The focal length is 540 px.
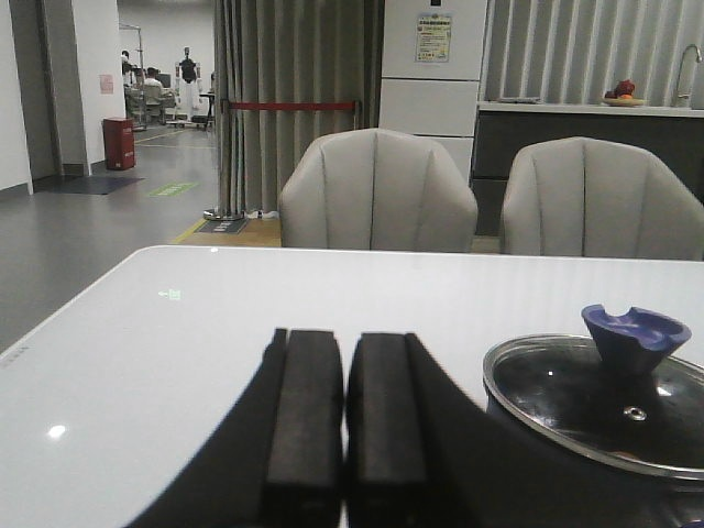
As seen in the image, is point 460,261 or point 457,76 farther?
point 457,76

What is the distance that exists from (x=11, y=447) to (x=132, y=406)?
0.298 ft

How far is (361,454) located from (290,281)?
698 mm

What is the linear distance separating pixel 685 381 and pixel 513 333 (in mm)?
282

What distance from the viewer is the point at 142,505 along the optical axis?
1.191 ft

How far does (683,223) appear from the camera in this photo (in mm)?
1263

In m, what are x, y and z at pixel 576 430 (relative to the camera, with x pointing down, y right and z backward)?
(0.109, 0.128, -0.310)

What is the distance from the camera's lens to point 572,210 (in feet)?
4.480

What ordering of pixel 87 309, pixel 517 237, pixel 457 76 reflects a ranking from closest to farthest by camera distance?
pixel 87 309, pixel 517 237, pixel 457 76

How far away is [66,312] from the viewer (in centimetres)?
59.5

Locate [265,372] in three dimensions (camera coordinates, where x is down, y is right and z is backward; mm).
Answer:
(24, -16, -97)

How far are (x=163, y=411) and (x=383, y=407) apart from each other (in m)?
0.426

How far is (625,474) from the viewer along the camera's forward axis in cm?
28.3

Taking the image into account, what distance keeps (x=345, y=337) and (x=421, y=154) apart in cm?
85.7

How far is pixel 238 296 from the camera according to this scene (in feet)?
2.326

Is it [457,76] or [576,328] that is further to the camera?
[457,76]

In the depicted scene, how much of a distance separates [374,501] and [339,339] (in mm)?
535

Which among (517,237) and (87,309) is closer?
(87,309)

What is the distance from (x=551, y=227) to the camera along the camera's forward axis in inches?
53.40

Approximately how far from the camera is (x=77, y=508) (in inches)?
14.13

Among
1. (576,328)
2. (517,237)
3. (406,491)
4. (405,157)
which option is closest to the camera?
(406,491)

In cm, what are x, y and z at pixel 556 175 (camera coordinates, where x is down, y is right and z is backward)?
(-16.0, 50.8, -135.8)

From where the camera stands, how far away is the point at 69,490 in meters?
0.375
